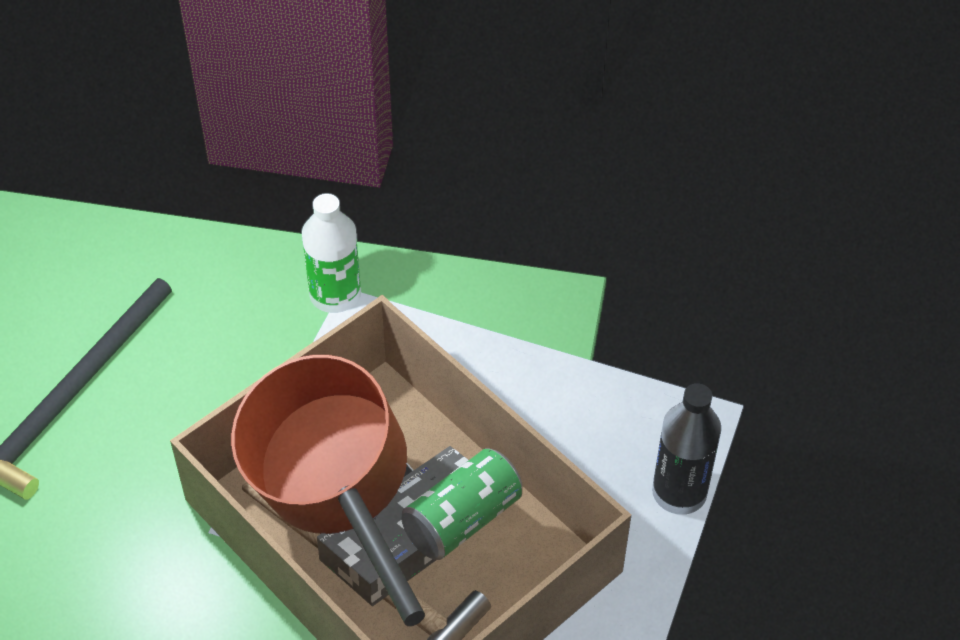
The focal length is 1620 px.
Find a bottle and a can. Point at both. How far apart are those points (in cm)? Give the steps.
Bottle: at (331, 257), depth ≈ 191.8 cm
Can: at (462, 503), depth ≈ 167.9 cm
Difference in the image plane ≈ 30.8 cm
Depth difference = 191.8 − 167.9 = 23.9 cm
Total distance = √(difference in the image plane² + depth difference²) = √(30.8² + 23.9²) = 39.0 cm
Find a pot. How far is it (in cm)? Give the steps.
Position in the image: (324, 451)
Edge pixels: (308, 531), (403, 437)
Size in the image = √((403 − 308)² + (531 − 437)²) = 134 px
Real size ≈ 14.2 cm
Depth = focal length × real size ÷ size in the image = 1620 × 14.2 ÷ 134 = 171.7 cm
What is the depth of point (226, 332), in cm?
198.1
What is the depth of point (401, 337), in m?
1.873
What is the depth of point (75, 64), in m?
3.542
